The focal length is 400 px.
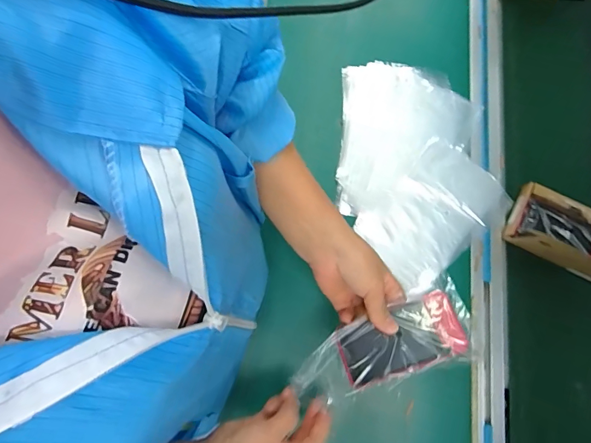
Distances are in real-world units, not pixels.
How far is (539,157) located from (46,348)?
767 mm

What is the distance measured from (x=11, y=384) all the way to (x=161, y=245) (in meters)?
0.075

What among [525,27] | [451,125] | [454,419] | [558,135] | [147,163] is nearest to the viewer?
[147,163]

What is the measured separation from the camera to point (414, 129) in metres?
0.543

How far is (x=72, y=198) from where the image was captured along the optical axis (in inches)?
7.20

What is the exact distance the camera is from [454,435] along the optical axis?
483mm

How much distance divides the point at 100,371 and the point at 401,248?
41.8 centimetres

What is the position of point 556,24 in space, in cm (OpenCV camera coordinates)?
(40.3, -30.4, 60.1)

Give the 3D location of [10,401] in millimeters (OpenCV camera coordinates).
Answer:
(-107, 68, 155)

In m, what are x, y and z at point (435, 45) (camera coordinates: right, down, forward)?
(0.227, -0.286, 0.640)

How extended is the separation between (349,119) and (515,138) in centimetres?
33.4

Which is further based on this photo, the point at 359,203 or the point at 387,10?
the point at 387,10

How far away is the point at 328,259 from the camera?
14.59 inches

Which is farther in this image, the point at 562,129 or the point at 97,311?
the point at 562,129

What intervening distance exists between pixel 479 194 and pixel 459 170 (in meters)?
0.041

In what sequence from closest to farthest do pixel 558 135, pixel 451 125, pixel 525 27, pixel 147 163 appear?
pixel 147 163 → pixel 451 125 → pixel 525 27 → pixel 558 135

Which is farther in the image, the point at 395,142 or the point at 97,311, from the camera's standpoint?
the point at 395,142

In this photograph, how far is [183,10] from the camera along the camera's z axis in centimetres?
19.8

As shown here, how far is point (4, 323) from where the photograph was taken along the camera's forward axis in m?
0.170

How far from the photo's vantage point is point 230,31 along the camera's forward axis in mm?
260

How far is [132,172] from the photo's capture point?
0.181 m

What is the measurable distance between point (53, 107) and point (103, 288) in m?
0.084

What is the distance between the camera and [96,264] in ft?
0.628
